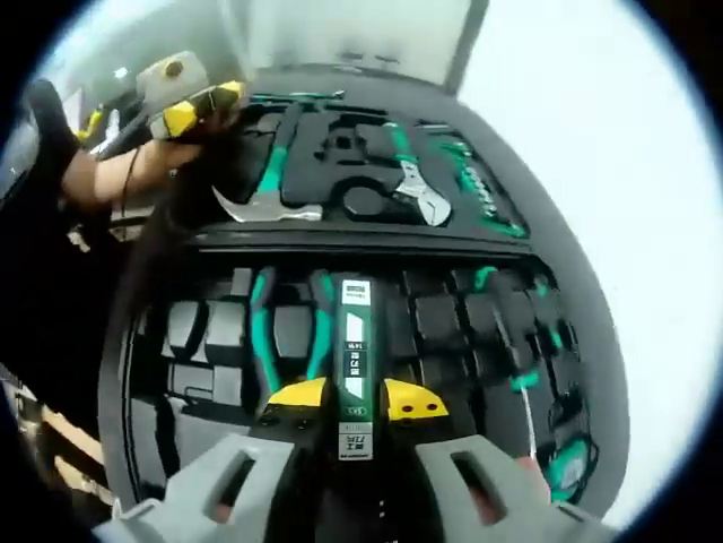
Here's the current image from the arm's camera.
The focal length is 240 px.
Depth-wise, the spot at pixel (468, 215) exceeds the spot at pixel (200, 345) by 9.2 centimeters.
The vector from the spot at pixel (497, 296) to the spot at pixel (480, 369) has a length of 6.4 centimeters.
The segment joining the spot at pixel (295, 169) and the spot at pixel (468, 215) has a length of 17.2 centimeters.
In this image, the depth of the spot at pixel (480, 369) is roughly 13.5 centimeters.
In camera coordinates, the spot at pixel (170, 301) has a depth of 12.8 centimeters.
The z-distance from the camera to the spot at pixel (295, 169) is 20.6 centimeters.
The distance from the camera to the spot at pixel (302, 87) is 41.2 centimeters.
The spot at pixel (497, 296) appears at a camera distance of 16.9 centimeters.
